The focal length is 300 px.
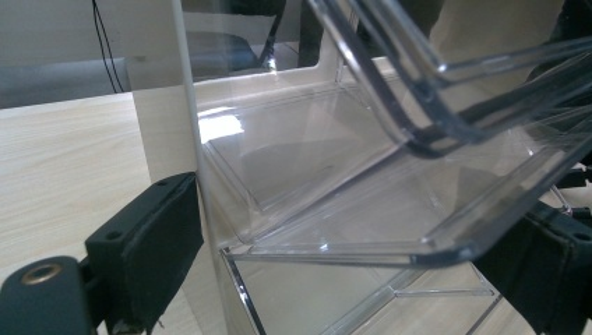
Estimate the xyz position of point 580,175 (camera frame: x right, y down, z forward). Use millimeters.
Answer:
(340, 9, 361)

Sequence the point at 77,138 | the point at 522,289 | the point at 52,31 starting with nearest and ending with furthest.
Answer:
1. the point at 522,289
2. the point at 77,138
3. the point at 52,31

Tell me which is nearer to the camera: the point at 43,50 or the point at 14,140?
the point at 14,140

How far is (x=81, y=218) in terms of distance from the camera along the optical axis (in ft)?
0.813

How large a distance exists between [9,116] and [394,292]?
428 mm

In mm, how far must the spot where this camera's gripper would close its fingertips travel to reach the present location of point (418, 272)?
192

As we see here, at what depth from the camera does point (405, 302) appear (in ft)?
0.777

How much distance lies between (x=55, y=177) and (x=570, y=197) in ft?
1.882

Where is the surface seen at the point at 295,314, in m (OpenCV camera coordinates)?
(-0.001, 0.105, 0.217)

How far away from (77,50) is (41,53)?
12.2cm

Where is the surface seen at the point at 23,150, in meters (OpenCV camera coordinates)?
(-0.266, -0.017, 0.293)

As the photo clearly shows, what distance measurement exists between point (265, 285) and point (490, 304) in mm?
186

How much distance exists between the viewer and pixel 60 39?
1.212m

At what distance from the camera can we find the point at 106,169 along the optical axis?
29.2cm

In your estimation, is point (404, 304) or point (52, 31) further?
point (52, 31)

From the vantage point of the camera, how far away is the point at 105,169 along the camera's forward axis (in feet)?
0.957

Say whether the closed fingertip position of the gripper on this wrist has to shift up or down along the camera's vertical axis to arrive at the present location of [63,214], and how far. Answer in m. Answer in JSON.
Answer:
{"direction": "down", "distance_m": 0.031}

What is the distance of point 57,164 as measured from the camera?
0.942ft

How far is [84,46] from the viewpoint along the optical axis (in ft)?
4.162

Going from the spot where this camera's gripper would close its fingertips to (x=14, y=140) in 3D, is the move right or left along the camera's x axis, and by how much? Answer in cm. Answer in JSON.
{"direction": "left", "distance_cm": 29.2}

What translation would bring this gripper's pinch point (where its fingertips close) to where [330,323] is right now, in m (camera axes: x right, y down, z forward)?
(0.015, 0.104, 0.103)

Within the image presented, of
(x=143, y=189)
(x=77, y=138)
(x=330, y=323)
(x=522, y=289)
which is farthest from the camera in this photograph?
(x=77, y=138)

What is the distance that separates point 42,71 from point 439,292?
5.283 ft

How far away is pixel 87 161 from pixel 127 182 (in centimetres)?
5.2

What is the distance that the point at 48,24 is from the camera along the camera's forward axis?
1.161 metres

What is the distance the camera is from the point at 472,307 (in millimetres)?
243

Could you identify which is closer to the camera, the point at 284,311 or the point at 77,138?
the point at 284,311
